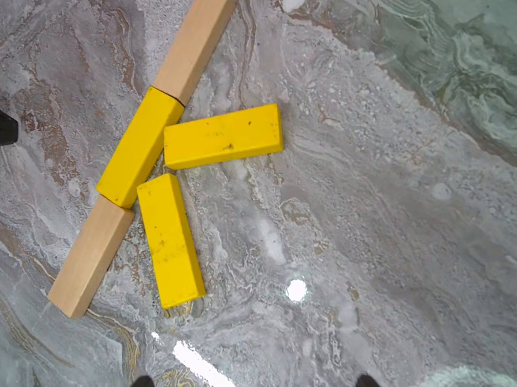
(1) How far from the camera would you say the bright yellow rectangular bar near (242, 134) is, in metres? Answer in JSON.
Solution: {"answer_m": 0.226}
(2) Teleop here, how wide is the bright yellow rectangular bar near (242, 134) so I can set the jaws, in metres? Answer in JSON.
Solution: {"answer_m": 0.032}
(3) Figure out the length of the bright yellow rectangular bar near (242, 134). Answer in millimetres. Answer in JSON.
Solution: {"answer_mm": 90}
